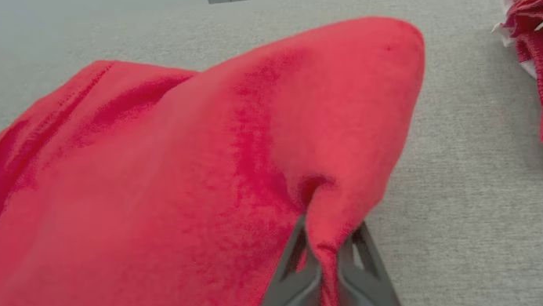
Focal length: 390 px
Can you tell how far point (x=452, y=259) is from the camera? Tell me briefly.
The camera is 147 millimeters from point (x=452, y=259).
Compute the norm of the vector from point (x=16, y=148) to point (x=452, y=259). Tell me briefly.
Looks like 206 millimeters.
What's the extra depth of point (x=16, y=148) beyond point (x=395, y=256)? Tell me briefly.
Close to 45 millimeters.
If you stretched a string from point (x=66, y=63) straight to point (x=533, y=162), how long would it be? Tell me briefly.
That's roughly 334 millimeters.
Camera distance of point (x=533, y=162)? Tell me briefly.
The camera is 171 millimeters from point (x=533, y=162).
What depth would a depth sensor at the camera report for point (x=454, y=280)? Tell me briefly.
Close to 141 millimeters.
What's the depth to point (x=488, y=78)? Tell me briefly.
222 millimeters.
Looking at this photo, what's the depth of point (x=66, y=63)? Tell me briefly.
About 329 millimeters.
